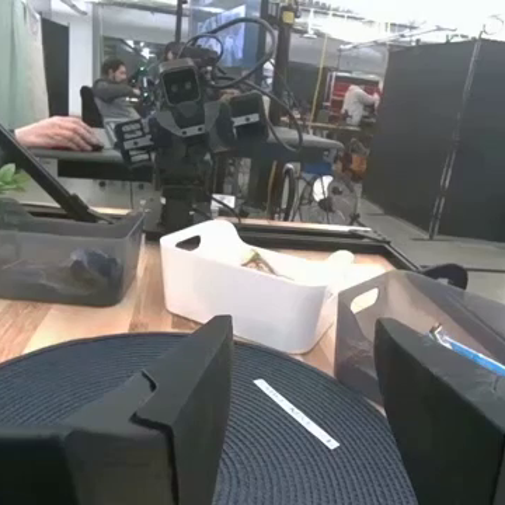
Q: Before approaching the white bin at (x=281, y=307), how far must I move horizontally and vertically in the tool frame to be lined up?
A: right by 0.7cm, down by 14.9cm
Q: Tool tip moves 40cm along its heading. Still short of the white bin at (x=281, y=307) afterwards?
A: no
